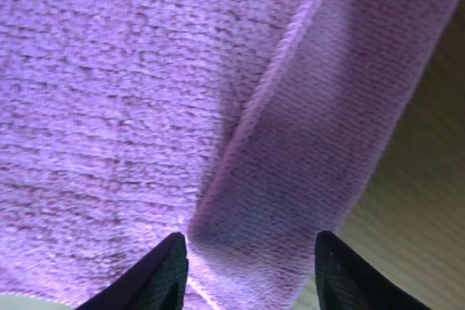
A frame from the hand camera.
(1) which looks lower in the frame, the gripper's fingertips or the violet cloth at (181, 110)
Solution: the gripper's fingertips
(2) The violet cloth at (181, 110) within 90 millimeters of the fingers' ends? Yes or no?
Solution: yes
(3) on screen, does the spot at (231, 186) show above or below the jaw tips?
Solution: above
